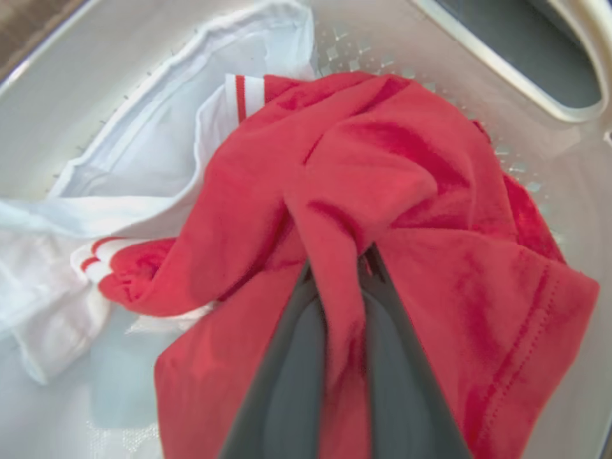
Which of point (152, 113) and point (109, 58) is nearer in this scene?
point (109, 58)

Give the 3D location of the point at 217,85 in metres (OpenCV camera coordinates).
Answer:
(-0.043, -0.071, 0.157)

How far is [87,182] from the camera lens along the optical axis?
14.5 centimetres

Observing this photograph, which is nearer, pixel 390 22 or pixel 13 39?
pixel 13 39

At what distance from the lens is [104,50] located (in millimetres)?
125

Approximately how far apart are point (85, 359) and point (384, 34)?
8.54 inches

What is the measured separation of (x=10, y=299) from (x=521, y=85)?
0.23m

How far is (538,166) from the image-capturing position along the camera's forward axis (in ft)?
0.44

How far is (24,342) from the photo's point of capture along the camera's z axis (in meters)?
0.13

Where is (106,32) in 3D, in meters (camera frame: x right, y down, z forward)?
(-0.074, -0.074, 0.120)

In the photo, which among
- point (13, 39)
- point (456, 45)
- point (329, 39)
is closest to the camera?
point (13, 39)

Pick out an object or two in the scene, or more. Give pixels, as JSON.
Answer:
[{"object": "red garment", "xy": [412, 166]}]

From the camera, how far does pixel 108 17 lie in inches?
4.61

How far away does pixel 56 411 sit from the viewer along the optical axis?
154 mm

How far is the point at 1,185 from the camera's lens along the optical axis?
118 mm

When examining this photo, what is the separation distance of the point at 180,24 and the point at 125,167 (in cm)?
6.8

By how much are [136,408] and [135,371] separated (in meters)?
0.02

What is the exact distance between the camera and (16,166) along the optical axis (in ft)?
0.39
